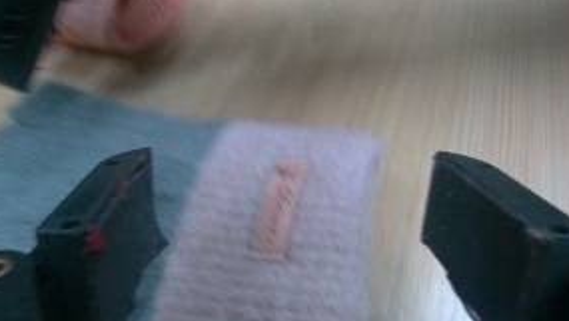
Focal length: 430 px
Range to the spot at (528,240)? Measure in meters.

0.072

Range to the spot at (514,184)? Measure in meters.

0.087

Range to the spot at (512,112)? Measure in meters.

0.189

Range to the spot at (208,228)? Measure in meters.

0.129

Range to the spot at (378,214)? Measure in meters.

0.158

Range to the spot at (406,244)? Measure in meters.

0.150

